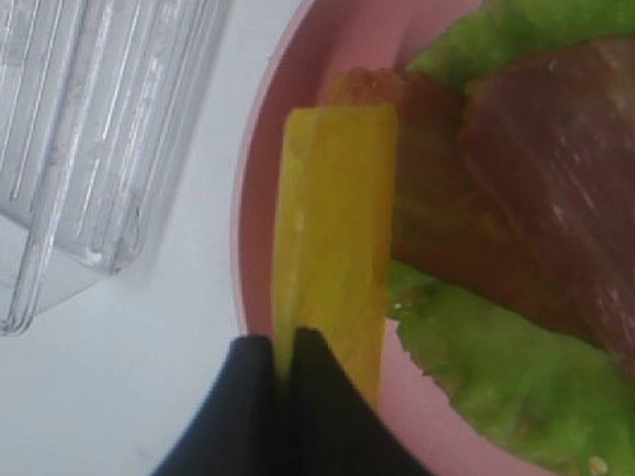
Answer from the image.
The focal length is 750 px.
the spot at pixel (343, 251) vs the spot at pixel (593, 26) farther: the spot at pixel (593, 26)
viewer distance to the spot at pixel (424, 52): 17.6 cm
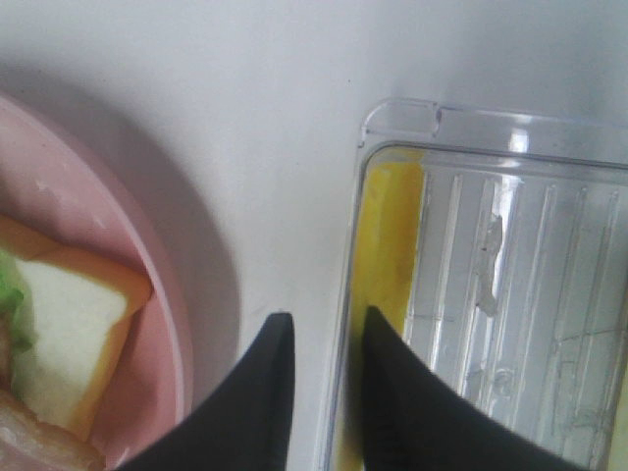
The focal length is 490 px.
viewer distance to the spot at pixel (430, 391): 8.1 cm
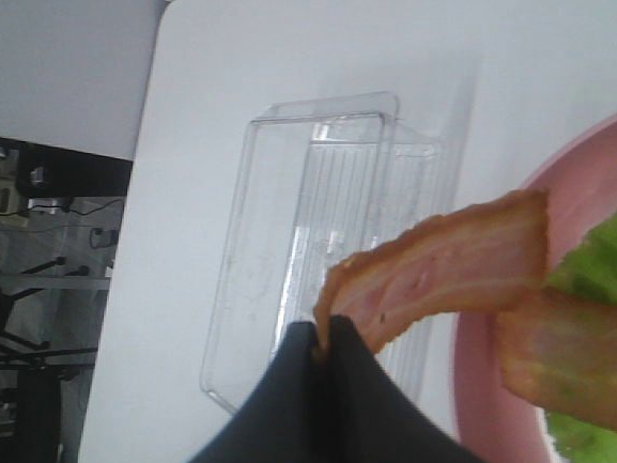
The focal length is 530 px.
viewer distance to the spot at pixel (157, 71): 60.4 cm
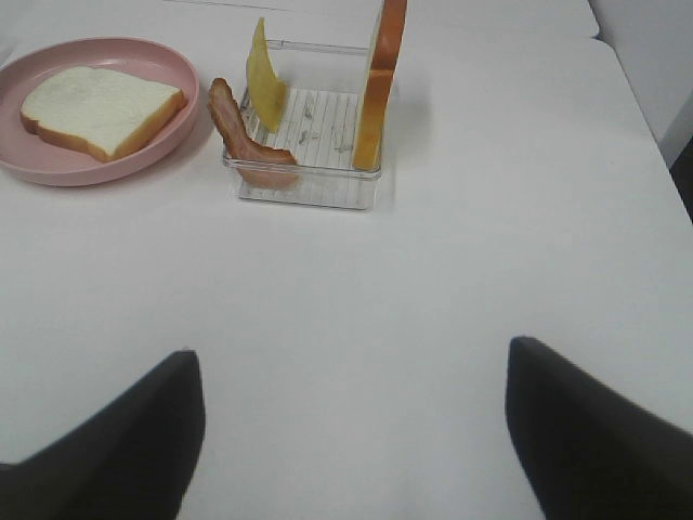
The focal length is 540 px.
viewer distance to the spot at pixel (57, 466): 7.5 cm
